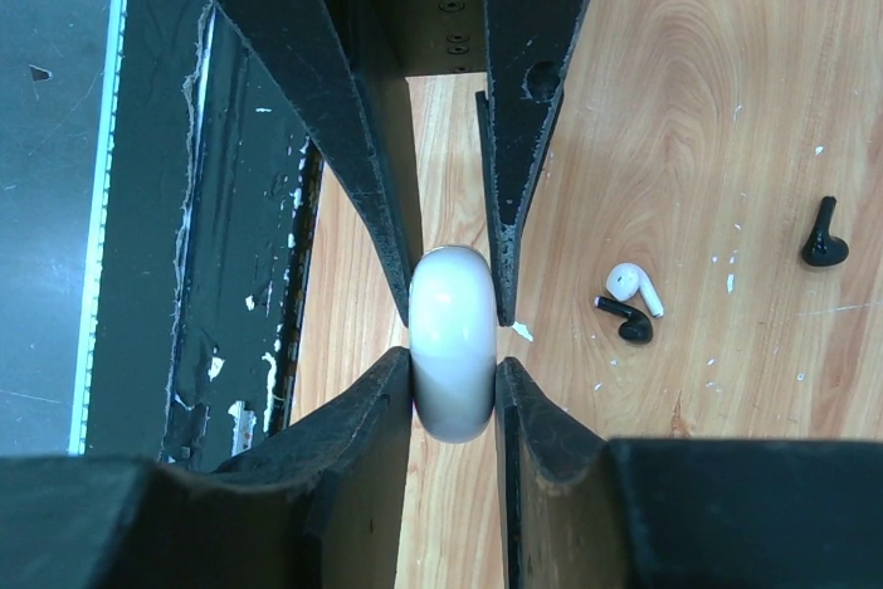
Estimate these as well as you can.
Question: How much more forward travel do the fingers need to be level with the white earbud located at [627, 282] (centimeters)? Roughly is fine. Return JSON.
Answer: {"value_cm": 8}

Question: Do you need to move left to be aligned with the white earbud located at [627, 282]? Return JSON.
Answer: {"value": false}

